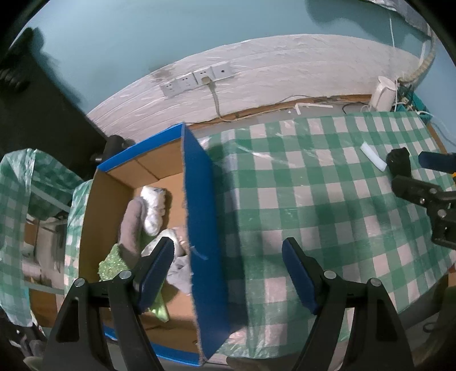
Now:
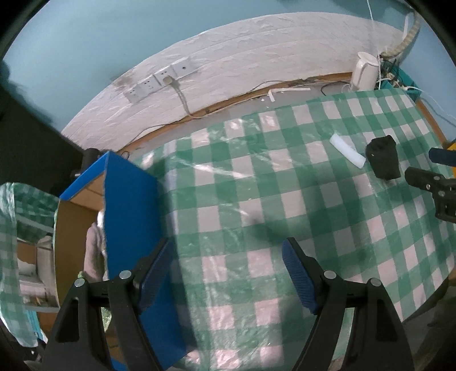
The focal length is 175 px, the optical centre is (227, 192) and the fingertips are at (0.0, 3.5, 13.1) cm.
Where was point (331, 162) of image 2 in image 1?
[361, 164]
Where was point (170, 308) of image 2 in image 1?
[223, 282]
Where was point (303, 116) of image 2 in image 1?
[340, 126]
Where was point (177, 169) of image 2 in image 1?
[237, 154]
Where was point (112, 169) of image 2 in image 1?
[187, 138]
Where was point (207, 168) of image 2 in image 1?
[265, 156]
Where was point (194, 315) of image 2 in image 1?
[250, 287]
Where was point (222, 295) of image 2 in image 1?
[277, 267]
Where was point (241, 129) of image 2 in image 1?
[293, 129]
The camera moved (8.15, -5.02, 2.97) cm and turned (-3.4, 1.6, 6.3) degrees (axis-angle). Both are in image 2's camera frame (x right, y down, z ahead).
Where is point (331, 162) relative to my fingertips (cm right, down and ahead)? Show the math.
In image 1: (361, 164)
Lens distortion: too large to triangulate
Estimated depth ≈ 23.0 cm
Right of the camera ≈ 15.9 cm
Down from the camera ≈ -4.6 cm
From the fingertips = (right, down, depth) - fingertips = (15.9, -4.6, 23.0) - (0.0, 3.5, 13.1) = (15.9, -8.1, 9.9) cm
Would the fingertips close on that exact spot? no
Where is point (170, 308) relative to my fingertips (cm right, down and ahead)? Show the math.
In image 1: (223, 282)
Lens distortion: too large to triangulate
Estimated depth ≈ 19.9 cm
Right of the camera ≈ -8.0 cm
Down from the camera ≈ 16.3 cm
From the fingertips = (right, down, depth) - fingertips = (-8.0, 16.3, 19.9) - (0.0, 3.5, 13.1) = (-8.0, 12.8, 6.8) cm
Would the fingertips close on that exact spot? no
